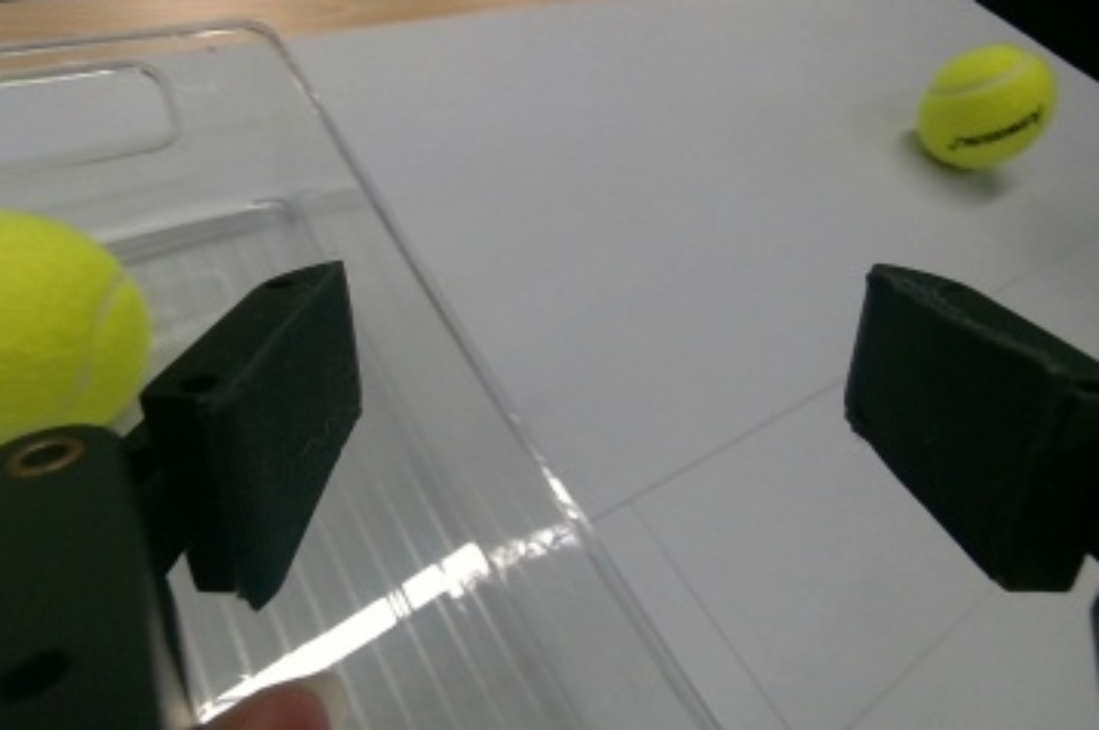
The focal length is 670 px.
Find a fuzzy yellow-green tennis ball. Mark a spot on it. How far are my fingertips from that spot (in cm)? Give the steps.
Where the fingertips would meet: pixel (591, 333), depth ≈ 10.8 cm
Fuzzy yellow-green tennis ball: pixel (990, 99), depth ≈ 35.6 cm
Ahead = object depth - fingertip depth = 35.6 - 10.8 = 24.8 cm
Right of the fingertips ≈ 22.6 cm
Down from the fingertips ≈ -13.7 cm
Total distance = sqrt(ahead^2 + right^2 + down^2) = sqrt(24.8^2 + 22.6^2 + (-13.7)^2) = 36.2 cm
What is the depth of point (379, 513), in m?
0.21
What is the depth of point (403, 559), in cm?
19.9
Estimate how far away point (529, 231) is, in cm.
29.7
